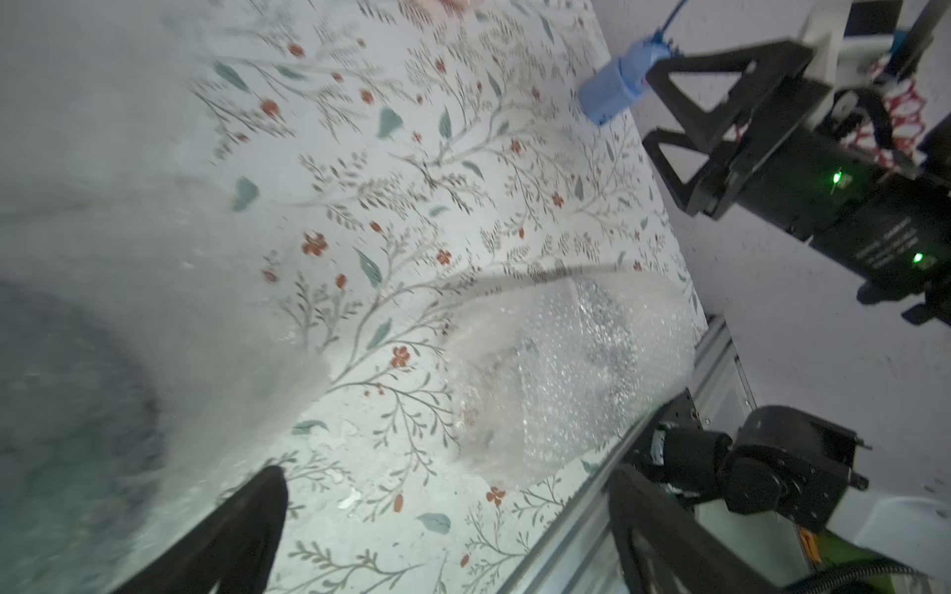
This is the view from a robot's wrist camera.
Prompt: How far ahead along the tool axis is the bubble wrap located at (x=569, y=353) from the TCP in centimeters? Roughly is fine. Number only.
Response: 22

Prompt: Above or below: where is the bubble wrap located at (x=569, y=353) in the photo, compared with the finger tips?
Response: above

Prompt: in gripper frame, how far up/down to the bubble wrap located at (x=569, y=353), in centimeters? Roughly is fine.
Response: 12 down

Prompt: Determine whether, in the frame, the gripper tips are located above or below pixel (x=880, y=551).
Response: above

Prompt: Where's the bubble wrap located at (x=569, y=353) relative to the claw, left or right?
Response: right

